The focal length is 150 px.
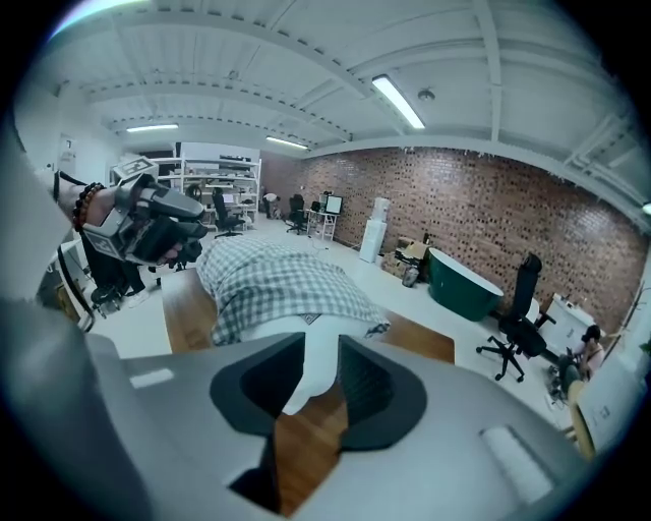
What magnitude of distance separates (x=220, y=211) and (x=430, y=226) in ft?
12.79

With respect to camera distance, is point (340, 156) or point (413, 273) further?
point (340, 156)

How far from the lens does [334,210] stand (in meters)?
3.71

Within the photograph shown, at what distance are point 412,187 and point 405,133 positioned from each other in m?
1.19

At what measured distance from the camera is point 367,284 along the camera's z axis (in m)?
2.24

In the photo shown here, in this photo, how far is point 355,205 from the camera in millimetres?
3576

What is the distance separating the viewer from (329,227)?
155.90 inches

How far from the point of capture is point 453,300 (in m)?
1.80

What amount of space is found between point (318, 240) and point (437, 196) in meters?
2.75

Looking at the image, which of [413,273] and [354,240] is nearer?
[413,273]

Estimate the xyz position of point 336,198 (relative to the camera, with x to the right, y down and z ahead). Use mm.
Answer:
(266, -1396, 3643)

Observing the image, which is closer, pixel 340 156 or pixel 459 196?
pixel 459 196

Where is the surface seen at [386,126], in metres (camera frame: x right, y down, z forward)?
(1.314, -2.802, 2.638)

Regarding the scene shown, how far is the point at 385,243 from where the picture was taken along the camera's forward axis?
10.319 feet

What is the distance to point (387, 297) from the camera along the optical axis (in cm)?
198.4

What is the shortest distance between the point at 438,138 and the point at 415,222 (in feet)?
5.44

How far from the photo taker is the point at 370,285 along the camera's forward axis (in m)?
2.24

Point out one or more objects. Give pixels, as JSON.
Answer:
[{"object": "pillow", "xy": [322, 356]}]
